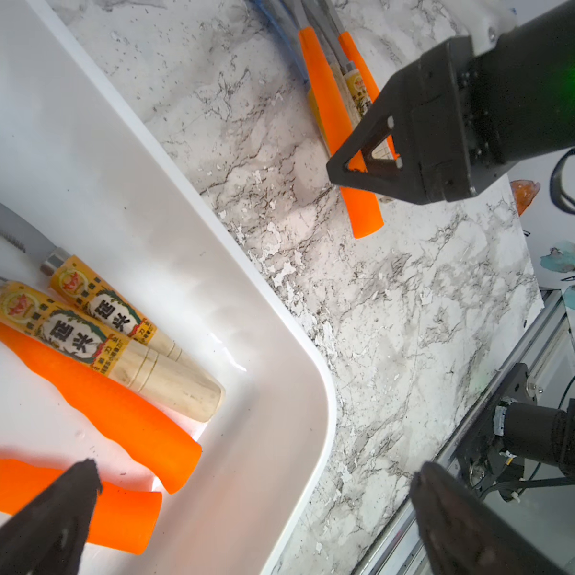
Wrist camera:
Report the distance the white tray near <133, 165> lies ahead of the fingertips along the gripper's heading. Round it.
0.12 m
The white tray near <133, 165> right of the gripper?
No
